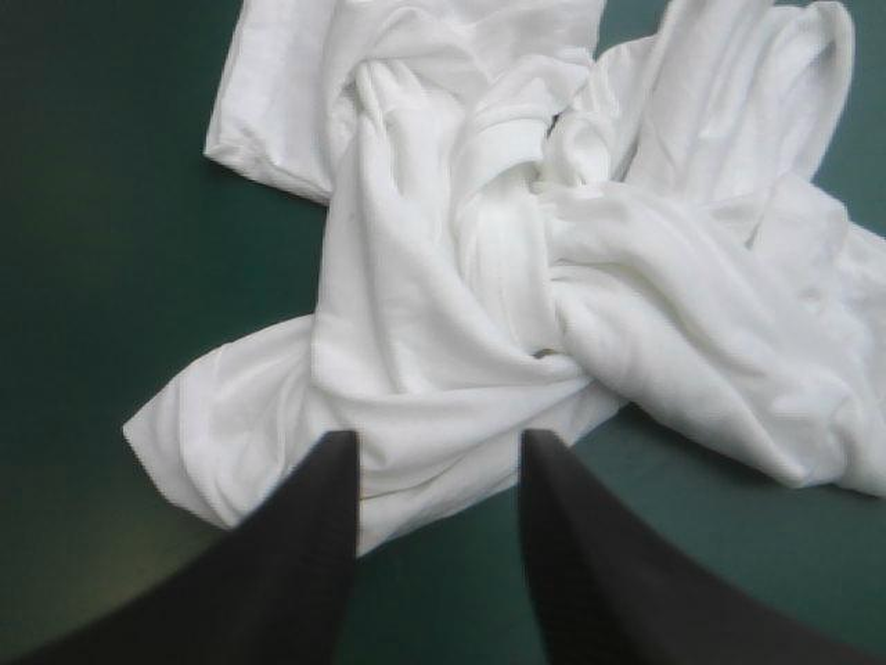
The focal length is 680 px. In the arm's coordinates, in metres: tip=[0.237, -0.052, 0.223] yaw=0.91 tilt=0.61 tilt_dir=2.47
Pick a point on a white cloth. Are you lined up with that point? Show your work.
White cloth: pixel (528, 273)
Going straight down, the gripper lands at: (443, 476)
Gap right in the image ≈ 0.031 m
Gap up in the image ≈ 0.066 m
Image right, in the arm's axes = (cos(yaw), sin(yaw)) = (cos(0.91), sin(0.91)) = (0.614, 0.790)
Image up, in the arm's axes = (-sin(yaw), cos(yaw)) = (-0.790, 0.614)
Move = gap right × image right + gap up × image up = 0.031 × (0.614, 0.790) + 0.066 × (-0.790, 0.614) = (-0.033, 0.065) m
New position = tip + move = (0.237, -0.052) + (-0.033, 0.065) = (0.204, 0.013) m
Length of the move = √((-0.033)² + 0.065²) = 0.073 m
Lined up (within 0.02 m)? 0.073 ≥ 0.02, so no
